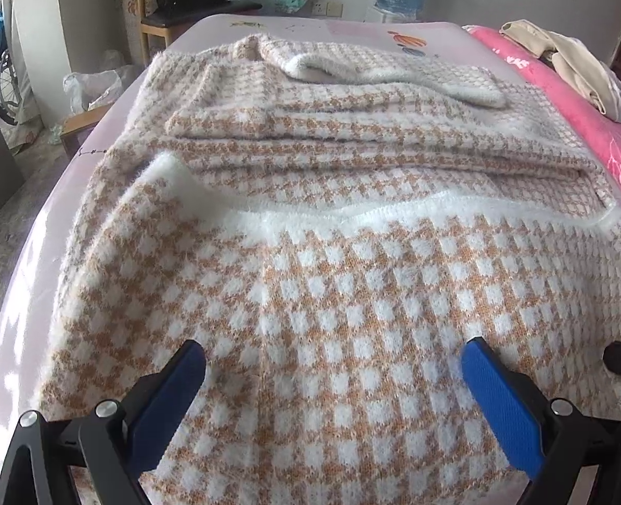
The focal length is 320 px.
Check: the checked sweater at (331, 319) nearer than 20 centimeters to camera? yep
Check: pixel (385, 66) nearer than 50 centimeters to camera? yep
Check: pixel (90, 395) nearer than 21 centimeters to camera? yep
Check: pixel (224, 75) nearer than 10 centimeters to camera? nope
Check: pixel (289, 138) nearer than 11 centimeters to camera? nope
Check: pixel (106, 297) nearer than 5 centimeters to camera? nope
